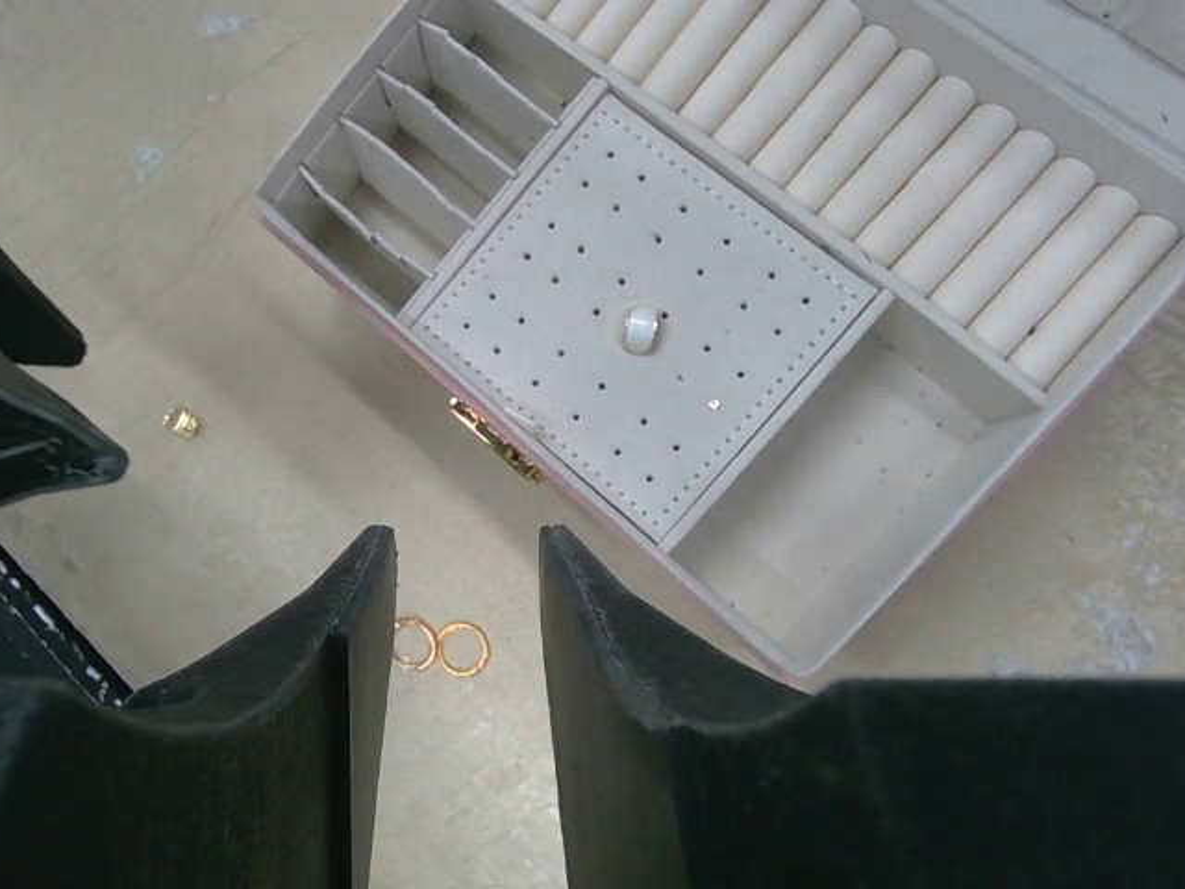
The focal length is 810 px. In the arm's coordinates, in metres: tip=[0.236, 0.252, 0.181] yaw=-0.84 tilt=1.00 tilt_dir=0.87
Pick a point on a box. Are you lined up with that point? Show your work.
Box: pixel (548, 195)
Spot straight below the gripper: (565, 536)
Gap right in the picture ≈ 0.006 m, after correcting for the viewing angle (in raw pixels, the point is left of the landing spot)
Gap up in the picture ≈ 0.105 m
Picture right, in the arm's axes = (cos(yaw), sin(yaw)) = (cos(-0.84), sin(-0.84)) = (0.667, -0.745)
Picture up, in the arm's axes = (-sin(yaw), cos(yaw)) = (0.745, 0.667)
Move = gap right × picture right + gap up × picture up = 0.006 × (0.667, -0.745) + 0.105 × (0.745, 0.667) = (0.082, 0.066) m
Target = tip + move = (0.236, 0.252) + (0.082, 0.066) = (0.318, 0.318) m
Length of the move = √(0.082² + 0.066²) = 0.105 m
Lined up (within 0.02 m)? 0.105 ≥ 0.02, so no
